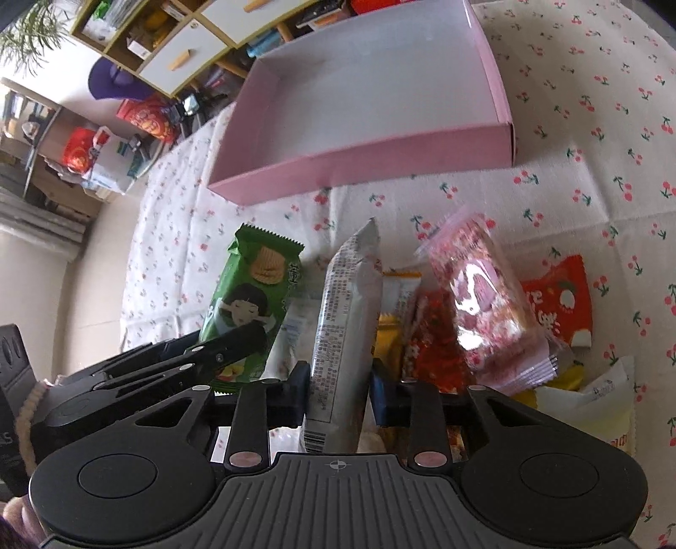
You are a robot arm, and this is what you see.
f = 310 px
Input: What's the camera depth reading for the point at (406, 240), in cm? Tell me briefly.
Output: Roughly 20.6 centimetres.
Input: Give me the range from the camera to the point at (509, 387). Use cm. Tell me briefly.
Output: Estimated at 11.8 centimetres.
Input: Could you estimate how much farther the point at (417, 97) is from the camera than the point at (435, 441), in cm? Tell me briefly.
Output: 16.4 centimetres, approximately.
